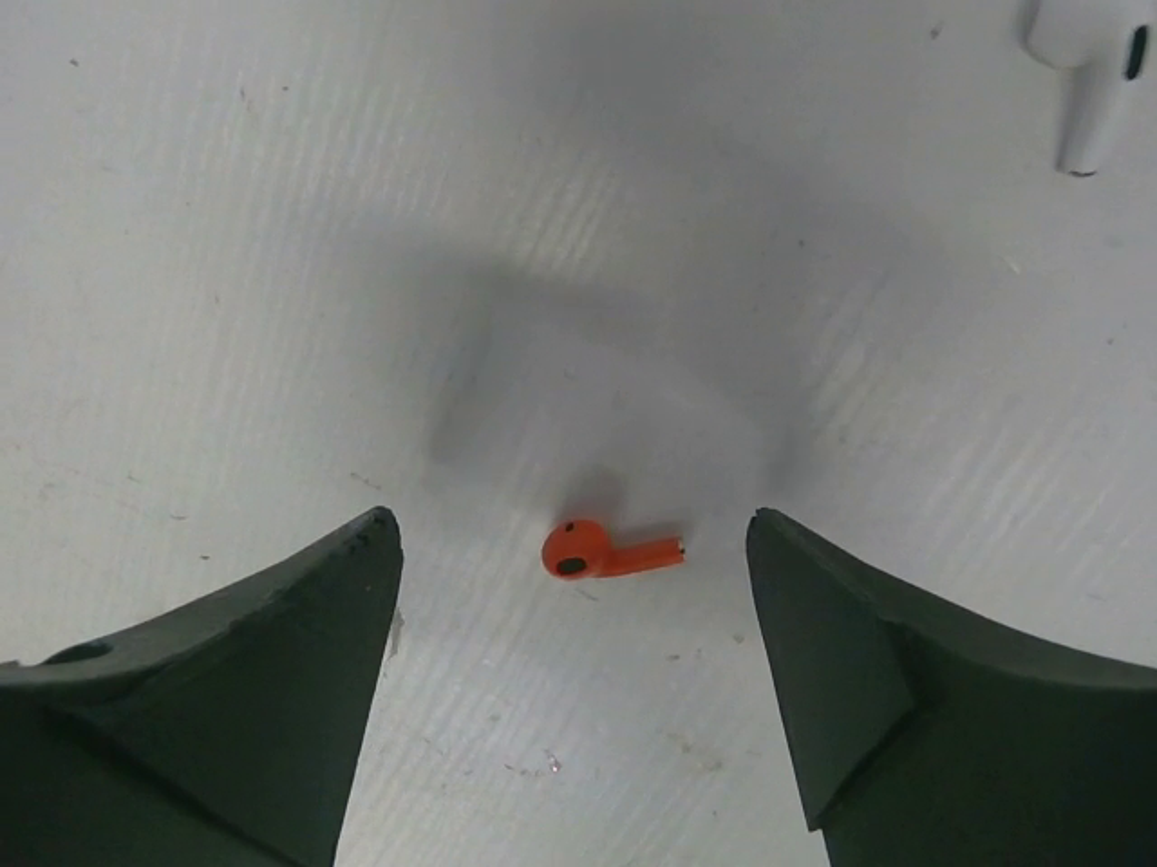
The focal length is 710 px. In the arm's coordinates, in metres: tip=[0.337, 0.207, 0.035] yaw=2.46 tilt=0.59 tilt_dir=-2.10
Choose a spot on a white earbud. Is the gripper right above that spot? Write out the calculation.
White earbud: at (1094, 37)
Spot straight below the gripper: (580, 497)
Gap right in the picture ≈ 0.090 m
Gap up in the picture ≈ 0.092 m
Picture right, in the arm's axes = (cos(yaw), sin(yaw)) = (cos(2.46), sin(2.46)) = (-0.777, 0.630)
Picture up, in the arm's axes = (-sin(yaw), cos(yaw)) = (-0.630, -0.777)
Move = gap right * picture right + gap up * picture up = 0.090 * (-0.777, 0.630) + 0.092 * (-0.630, -0.777) = (-0.128, -0.015) m
Target = tip + move = (0.337, 0.207) + (-0.128, -0.015) = (0.209, 0.192) m
Length of the move = sqrt((-0.128)^2 + (-0.015)^2) = 0.129 m
Lined up (within 0.02 m)? 0.129 >= 0.02, so no
